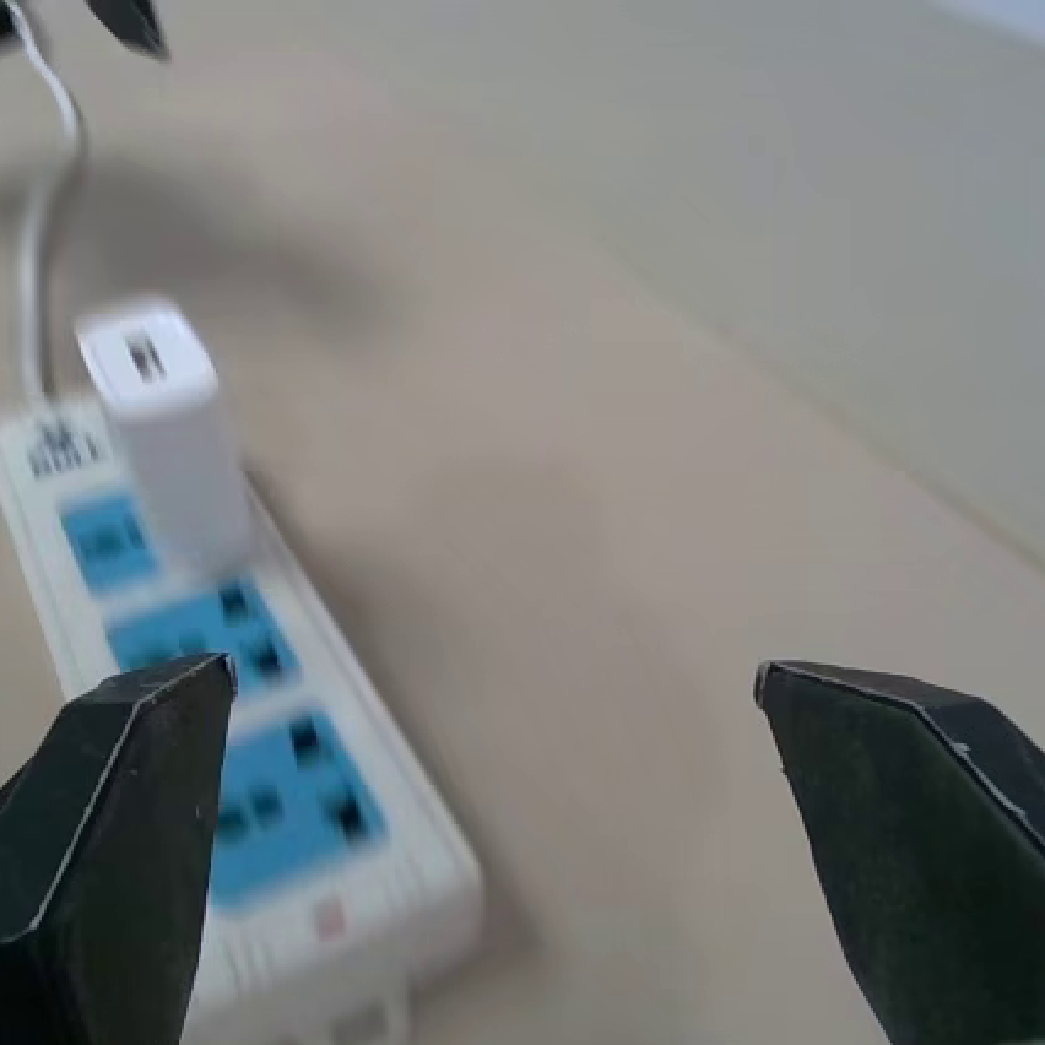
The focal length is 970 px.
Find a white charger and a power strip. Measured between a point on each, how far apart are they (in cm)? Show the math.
White charger: pixel (153, 374), depth ~ 19.0 cm
Power strip: pixel (344, 869), depth ~ 17.0 cm
Gap in the image plane ~ 9.9 cm
Depth gap = 19.0 - 17.0 = 2.0 cm
Straight-line distance = sqrt(gap in the image plane**2 + depth gap**2) = sqrt(9.9**2 + 2.0**2) = 10.1 cm
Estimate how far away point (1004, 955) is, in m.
0.07
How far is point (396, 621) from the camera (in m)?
0.25
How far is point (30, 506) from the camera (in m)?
0.23
